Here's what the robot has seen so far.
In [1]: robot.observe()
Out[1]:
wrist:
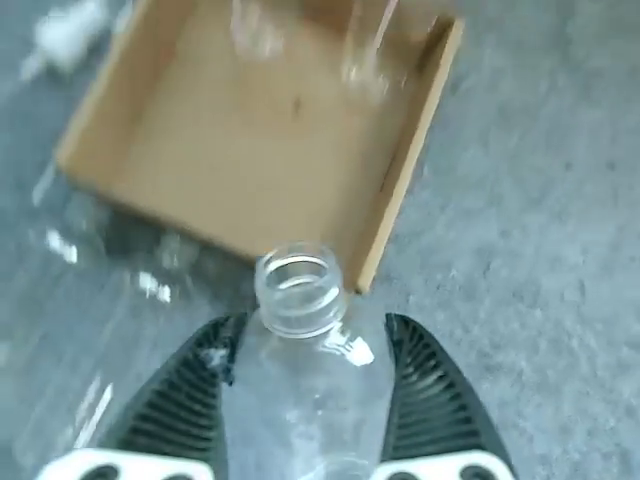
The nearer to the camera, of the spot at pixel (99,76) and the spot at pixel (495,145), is the spot at pixel (99,76).
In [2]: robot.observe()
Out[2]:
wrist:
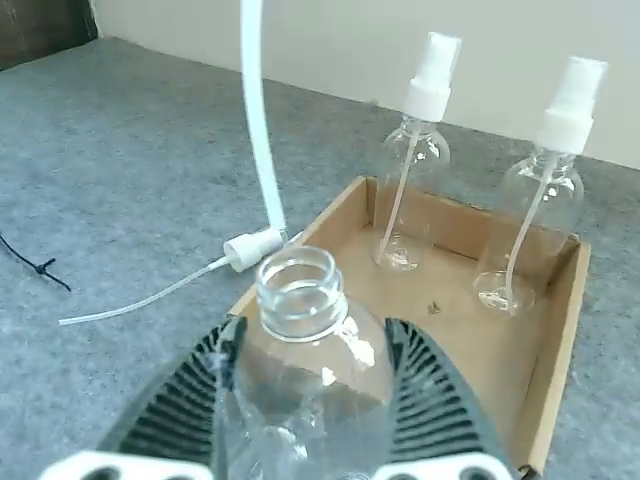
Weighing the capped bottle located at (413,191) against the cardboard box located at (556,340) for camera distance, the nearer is the cardboard box.
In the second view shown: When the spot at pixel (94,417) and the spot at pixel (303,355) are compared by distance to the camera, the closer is the spot at pixel (303,355).
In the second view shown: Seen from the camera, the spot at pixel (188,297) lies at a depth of 292 millimeters.
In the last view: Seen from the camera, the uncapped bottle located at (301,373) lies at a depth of 104 millimeters.
